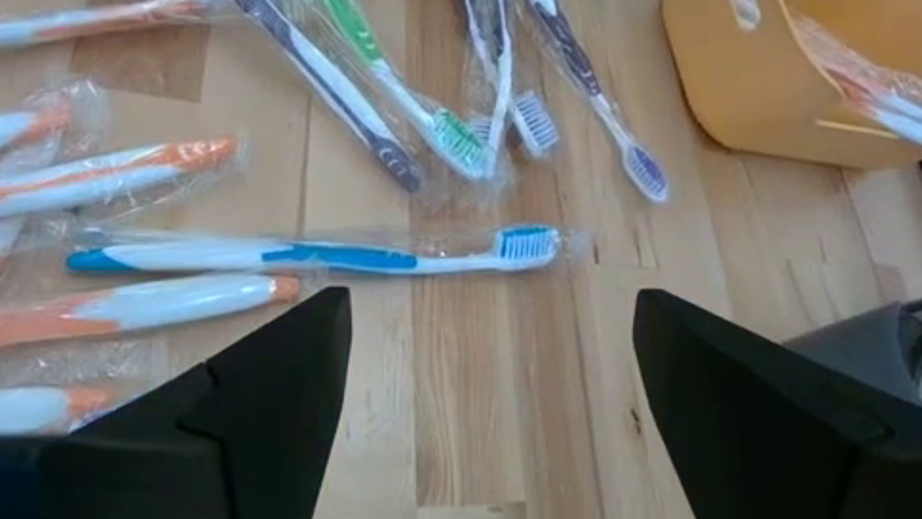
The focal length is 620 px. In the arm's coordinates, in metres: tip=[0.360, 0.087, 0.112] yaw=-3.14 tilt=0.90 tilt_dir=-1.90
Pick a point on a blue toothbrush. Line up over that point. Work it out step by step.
Blue toothbrush: at (310, 259)
Where the gripper would land: (325, 415)
Offset right in the image ≈ -0.012 m
Offset up in the image ≈ 0.052 m
Image right, in the arm's axes = (cos(yaw), sin(yaw)) = (cos(-3.14), sin(-3.14)) = (-1.000, -0.002)
Image up, in the arm's axes = (-sin(yaw), cos(yaw)) = (0.002, -1.000)
Move = offset right * image right + offset up * image up = -0.012 * (-1.000, -0.002) + 0.052 * (0.002, -1.000) = (0.012, -0.052) m
Goal = tip + move = (0.360, 0.087) + (0.012, -0.052) = (0.372, 0.035) m
Distance to move = sqrt(0.012^2 + (-0.052)^2) = 0.053 m
Lined up to begin with (within 0.02 m)? 0.053 >= 0.02, so no
